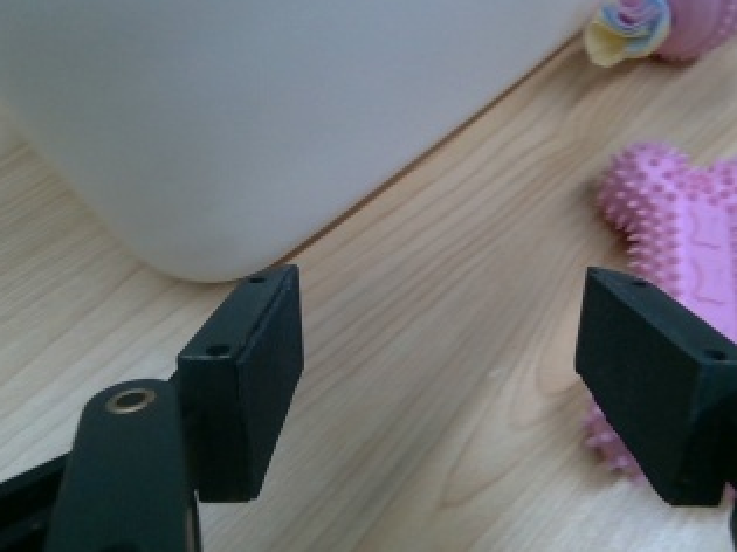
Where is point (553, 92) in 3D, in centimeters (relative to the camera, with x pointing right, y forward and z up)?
(8.4, 22.7, 8.4)

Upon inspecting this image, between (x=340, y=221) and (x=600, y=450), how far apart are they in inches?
4.57

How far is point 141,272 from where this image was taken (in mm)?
180

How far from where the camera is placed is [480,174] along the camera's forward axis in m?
0.203

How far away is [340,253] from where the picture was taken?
0.185 metres

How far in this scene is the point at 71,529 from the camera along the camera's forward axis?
0.050 m

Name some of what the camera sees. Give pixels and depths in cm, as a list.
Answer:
- pink spiky bone toy [691, 244]: 15.3 cm
- white bin [249, 99]: 12.4 cm

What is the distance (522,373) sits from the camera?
162 mm

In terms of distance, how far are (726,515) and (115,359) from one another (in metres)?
0.189

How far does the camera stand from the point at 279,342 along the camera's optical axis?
92mm

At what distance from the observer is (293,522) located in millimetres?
141

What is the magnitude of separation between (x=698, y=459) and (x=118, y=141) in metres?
0.128

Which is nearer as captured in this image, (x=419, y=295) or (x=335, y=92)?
(x=335, y=92)

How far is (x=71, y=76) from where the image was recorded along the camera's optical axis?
102 mm

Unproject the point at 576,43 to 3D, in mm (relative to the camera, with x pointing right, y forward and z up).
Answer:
(103, 244, 115)

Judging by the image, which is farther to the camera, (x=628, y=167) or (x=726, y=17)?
(x=726, y=17)

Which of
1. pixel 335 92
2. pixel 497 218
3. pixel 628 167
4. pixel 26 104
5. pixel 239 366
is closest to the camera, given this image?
pixel 239 366

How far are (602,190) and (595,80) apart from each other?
7.9cm
